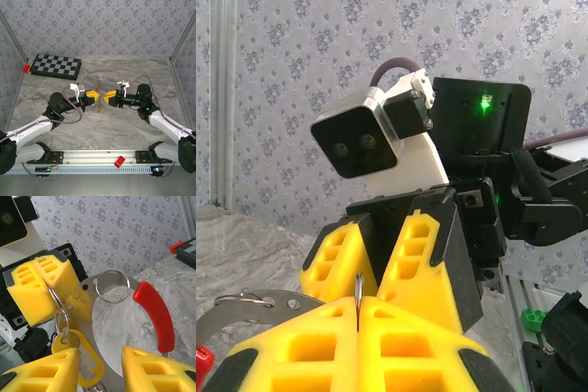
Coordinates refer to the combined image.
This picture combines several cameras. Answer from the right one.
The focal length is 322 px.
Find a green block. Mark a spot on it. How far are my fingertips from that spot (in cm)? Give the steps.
Where the fingertips would meet: pixel (356, 317), depth ≈ 9.3 cm
Green block: pixel (532, 318), depth ≈ 54.1 cm
Ahead = object depth − fingertip depth = 54.1 − 9.3 = 44.8 cm
Right of the fingertips ≈ 30.6 cm
Down from the fingertips ≈ 17.4 cm
Distance = √(ahead² + right² + down²) = √(44.8² + 30.6² + 17.4²) = 57.0 cm
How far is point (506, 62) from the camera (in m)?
0.599
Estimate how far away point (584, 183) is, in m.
0.248
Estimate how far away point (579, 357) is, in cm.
34.7
